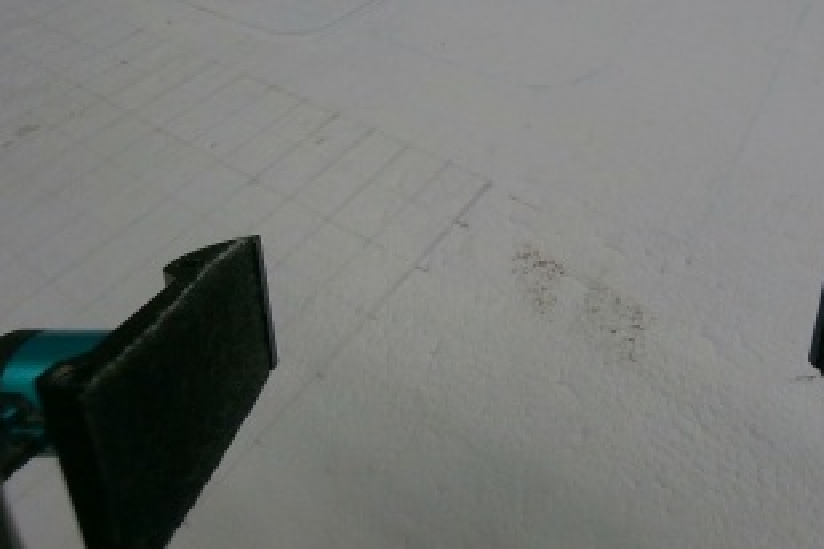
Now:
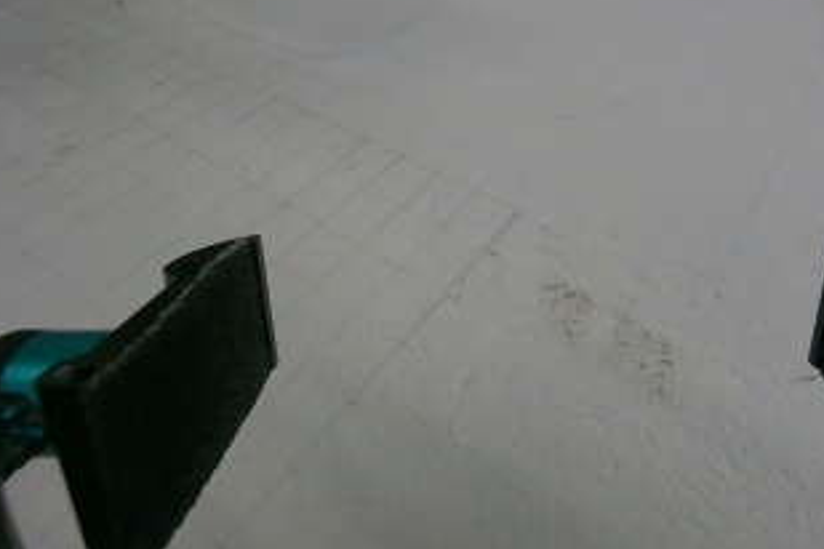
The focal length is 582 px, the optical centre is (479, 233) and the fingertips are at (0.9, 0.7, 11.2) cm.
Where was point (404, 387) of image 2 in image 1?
[371, 358]
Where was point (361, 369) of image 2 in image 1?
[328, 340]
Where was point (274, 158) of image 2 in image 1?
[242, 135]
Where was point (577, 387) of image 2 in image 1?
[547, 354]
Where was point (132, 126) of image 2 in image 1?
[95, 105]
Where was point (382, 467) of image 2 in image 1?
[349, 437]
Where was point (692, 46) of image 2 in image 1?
[667, 16]
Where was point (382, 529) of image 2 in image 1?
[349, 497]
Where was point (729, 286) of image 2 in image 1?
[701, 251]
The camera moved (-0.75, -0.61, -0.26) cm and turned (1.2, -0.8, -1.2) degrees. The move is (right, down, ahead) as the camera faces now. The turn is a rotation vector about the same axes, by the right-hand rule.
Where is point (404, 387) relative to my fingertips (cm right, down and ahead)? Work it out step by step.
In image 1: (371, 358)
Lens distortion: small
Without the rotation = (371, 358) rotated by (-1.2, 0.8, 1.2) degrees = (376, 368)
Shift in x = 376 - 404 = -28 px
Pixels from centre = 376 - 479 = -103 px
Depth = (focal length * move right - pixels from centre * move ahead) / shift = (582 * (-0.75) - (-103) * (-0.26)) / (-28) = (-436.5 - 26.78) / (-28) = -463.28 / (-28) = 16.5 cm
Right of the camera = (x - centre x) * depth / focal length = (404 - 479) * 16.5 / 582 = -2.1 cm
Down from the camera = (y - centre y) * depth / focal length = (387 - 233) * 16.5 / 582 = 4.4 cm
From the fingertips = (right, down, depth) - fingertips = (-2.1, 4.4, 16.5) - (0.9, 0.7, 11.2) = (-3.0, 3.7, 5.3) cm
If I closed now, would that point be between the fingertips? no
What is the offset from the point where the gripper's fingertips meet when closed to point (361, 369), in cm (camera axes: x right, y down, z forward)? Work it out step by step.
In image 1: (328, 340)
Lens distortion: small
Without the rotation = (328, 340) rotated by (-1.2, 0.8, 1.2) degrees = (334, 349)
Shift in x = 334 - 361 = -27 px
Pixels from centre = 334 - 479 = -145 px
Depth = (focal length * move right - pixels from centre * move ahead) / shift = (582 * (-0.75) - (-145) * (-0.26)) / (-27) = (-436.5 - 37.7) / (-27) = -474.2 / (-27) = 17.6 cm
Right of the camera = (x - centre x) * depth / focal length = (361 - 479) * 17.6 / 582 = -3.6 cm
Down from the camera = (y - centre y) * depth / focal length = (369 - 233) * 17.6 / 582 = 4.1 cm
From the fingertips = (right, down, depth) - fingertips = (-3.6, 4.1, 17.6) - (0.9, 0.7, 11.2) = (-4.5, 3.4, 6.4) cm
If I closed now, would that point be between the fingertips? no
